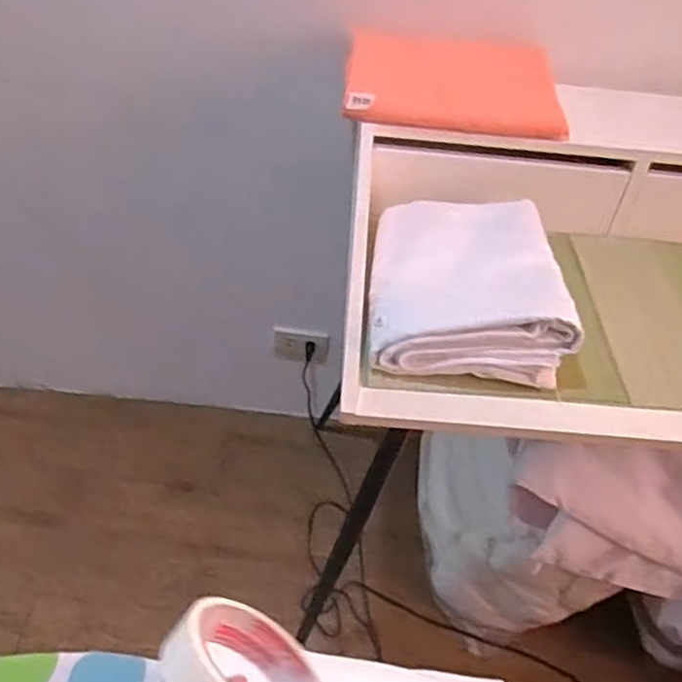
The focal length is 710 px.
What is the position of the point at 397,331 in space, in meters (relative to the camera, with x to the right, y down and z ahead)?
(0.064, -0.010, 0.801)

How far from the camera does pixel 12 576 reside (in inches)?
54.16

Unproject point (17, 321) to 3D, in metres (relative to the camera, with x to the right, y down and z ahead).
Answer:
(-0.768, -0.047, 1.679)

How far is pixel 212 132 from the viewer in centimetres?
146.8

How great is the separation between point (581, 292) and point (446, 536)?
617 millimetres

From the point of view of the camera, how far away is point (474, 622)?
136.1 cm

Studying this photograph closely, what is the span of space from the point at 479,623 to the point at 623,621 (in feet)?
0.866

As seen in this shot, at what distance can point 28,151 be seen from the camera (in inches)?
58.98

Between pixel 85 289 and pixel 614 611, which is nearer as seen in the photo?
pixel 614 611

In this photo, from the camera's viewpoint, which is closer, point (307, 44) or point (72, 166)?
point (307, 44)

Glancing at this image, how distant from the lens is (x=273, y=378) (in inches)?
63.24

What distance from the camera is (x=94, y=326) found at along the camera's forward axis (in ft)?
5.571

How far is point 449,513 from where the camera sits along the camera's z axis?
53.98 inches

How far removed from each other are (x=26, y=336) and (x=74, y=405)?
23.8 cm

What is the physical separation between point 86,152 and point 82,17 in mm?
268

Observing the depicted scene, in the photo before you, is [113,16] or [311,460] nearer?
[113,16]

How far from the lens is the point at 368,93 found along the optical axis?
0.942m

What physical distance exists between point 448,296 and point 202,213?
856 mm

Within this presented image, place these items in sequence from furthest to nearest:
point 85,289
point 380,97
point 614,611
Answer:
point 85,289 > point 614,611 > point 380,97

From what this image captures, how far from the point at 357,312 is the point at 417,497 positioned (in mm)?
781

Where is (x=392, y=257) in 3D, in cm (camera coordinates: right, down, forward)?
(6.5, -10.7, 91.1)

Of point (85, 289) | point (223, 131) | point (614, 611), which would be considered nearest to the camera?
point (614, 611)

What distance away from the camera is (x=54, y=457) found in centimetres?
152.0
